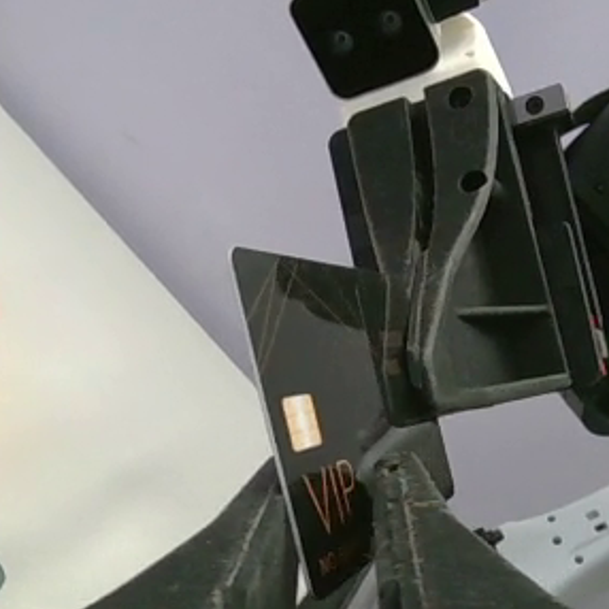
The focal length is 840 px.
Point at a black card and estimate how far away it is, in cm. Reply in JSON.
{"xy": [314, 314], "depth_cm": 15.5}
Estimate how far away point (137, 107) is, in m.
0.86
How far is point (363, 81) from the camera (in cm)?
29.1
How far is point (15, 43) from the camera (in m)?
0.88
